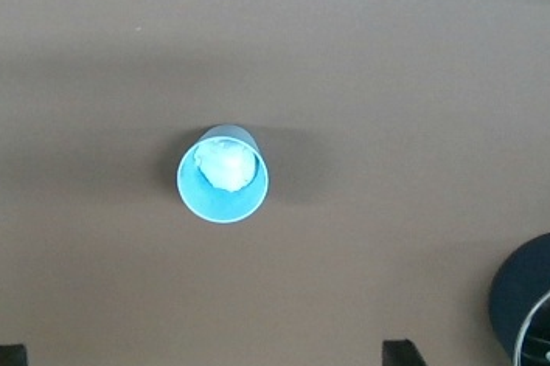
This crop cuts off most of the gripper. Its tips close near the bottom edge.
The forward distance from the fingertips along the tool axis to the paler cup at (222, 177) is 39.9cm.
